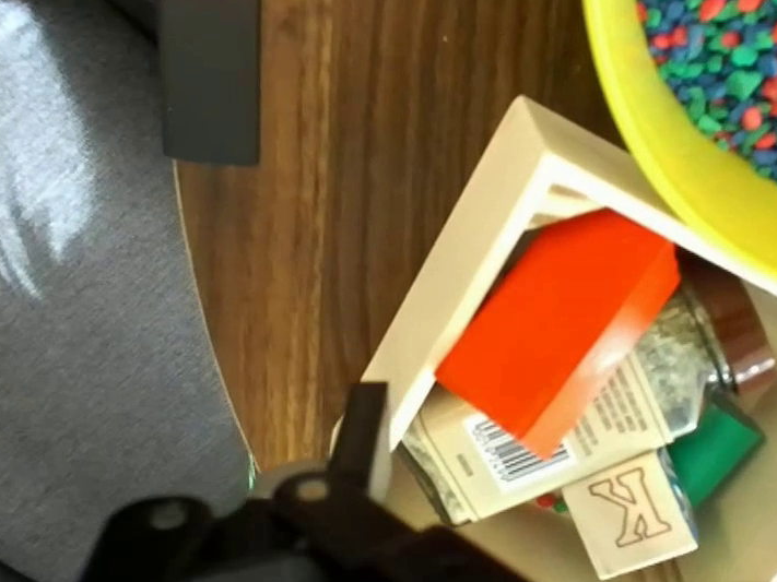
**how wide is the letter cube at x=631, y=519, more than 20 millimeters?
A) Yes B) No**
A

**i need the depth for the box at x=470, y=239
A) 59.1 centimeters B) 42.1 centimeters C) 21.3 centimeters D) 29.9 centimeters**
C

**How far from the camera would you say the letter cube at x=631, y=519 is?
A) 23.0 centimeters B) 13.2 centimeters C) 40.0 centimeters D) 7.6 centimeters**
A

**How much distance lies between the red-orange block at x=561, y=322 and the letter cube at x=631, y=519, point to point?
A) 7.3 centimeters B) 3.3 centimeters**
A

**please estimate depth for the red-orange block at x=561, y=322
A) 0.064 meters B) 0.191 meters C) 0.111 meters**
B

